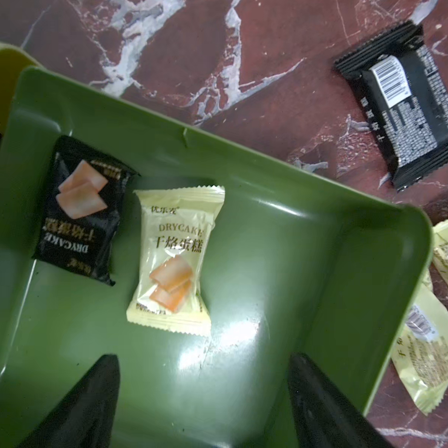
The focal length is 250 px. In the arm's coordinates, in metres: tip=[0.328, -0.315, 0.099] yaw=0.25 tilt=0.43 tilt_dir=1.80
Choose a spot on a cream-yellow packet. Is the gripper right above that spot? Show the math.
Cream-yellow packet: pixel (433, 354)
Going straight down, the gripper lands at: (202, 303)
Gap right in the image ~ 0.138 m
Gap up in the image ~ -0.028 m
Image right, in the arm's axes = (cos(yaw), sin(yaw)) = (cos(0.25), sin(0.25)) = (0.969, 0.247)
Image up, in the arm's axes = (-sin(yaw), cos(yaw)) = (-0.247, 0.969)
Move = gap right * image right + gap up * image up = 0.138 * (0.969, 0.247) + (-0.028) * (-0.247, 0.969) = (0.141, 0.007) m
Target = tip + move = (0.328, -0.315) + (0.141, 0.007) = (0.469, -0.308) m
Length of the move = sqrt(0.141**2 + 0.007**2) = 0.141 m
Lined up (within 0.02 m)? 0.141 >= 0.02, so no
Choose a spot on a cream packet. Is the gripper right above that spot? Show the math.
Cream packet: pixel (166, 305)
Going straight down, the gripper lands at: (202, 303)
Gap right in the image ~ -0.022 m
Gap up in the image ~ -0.001 m
Image right, in the arm's axes = (cos(yaw), sin(yaw)) = (cos(0.25), sin(0.25)) = (0.969, 0.247)
Image up, in the arm's axes = (-sin(yaw), cos(yaw)) = (-0.247, 0.969)
Move = gap right * image right + gap up * image up = -0.022 * (0.969, 0.247) + (-0.001) * (-0.247, 0.969) = (-0.021, -0.006) m
Target = tip + move = (0.328, -0.315) + (-0.021, -0.006) = (0.307, -0.321) m
Length of the move = sqrt((-0.021)**2 + (-0.006)**2) = 0.022 m
Lined up (within 0.02 m)? 0.022 >= 0.02, so no
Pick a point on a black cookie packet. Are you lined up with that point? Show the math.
Black cookie packet: pixel (88, 178)
Going straight down, the gripper lands at: (202, 303)
Gap right in the image ~ -0.066 m
Gap up in the image ~ 0.072 m
Image right, in the arm's axes = (cos(yaw), sin(yaw)) = (cos(0.25), sin(0.25)) = (0.969, 0.247)
Image up, in the arm's axes = (-sin(yaw), cos(yaw)) = (-0.247, 0.969)
Move = gap right * image right + gap up * image up = -0.066 * (0.969, 0.247) + 0.072 * (-0.247, 0.969) = (-0.082, 0.053) m
Target = tip + move = (0.328, -0.315) + (-0.082, 0.053) = (0.246, -0.262) m
Length of the move = sqrt((-0.082)**2 + 0.053**2) = 0.098 m
Lined up (within 0.02 m)? 0.098 >= 0.02, so no
